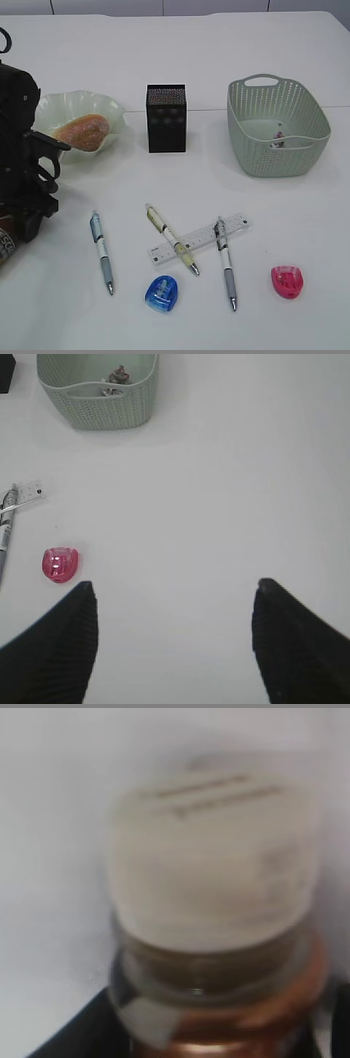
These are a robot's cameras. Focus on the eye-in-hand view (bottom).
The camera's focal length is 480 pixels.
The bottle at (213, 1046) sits 0.039 m from the gripper's fingertips.
